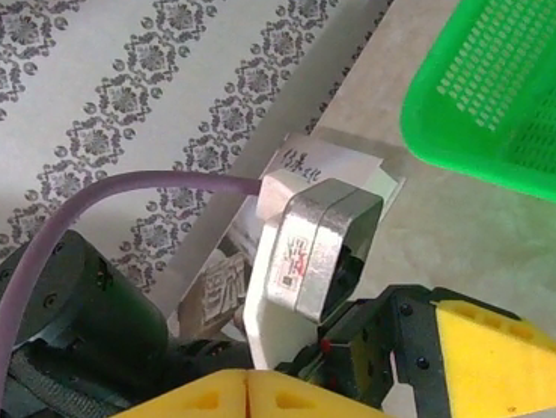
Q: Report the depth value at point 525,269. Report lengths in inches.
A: The depth is 18.0 inches.
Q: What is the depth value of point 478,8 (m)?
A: 0.489 metres.
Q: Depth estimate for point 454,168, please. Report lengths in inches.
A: Estimated at 16.6 inches.
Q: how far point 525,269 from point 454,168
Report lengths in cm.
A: Looks like 10.1 centimetres.
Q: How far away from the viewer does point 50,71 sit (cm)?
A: It's about 63.3 centimetres away.
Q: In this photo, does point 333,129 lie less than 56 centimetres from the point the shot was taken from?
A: no
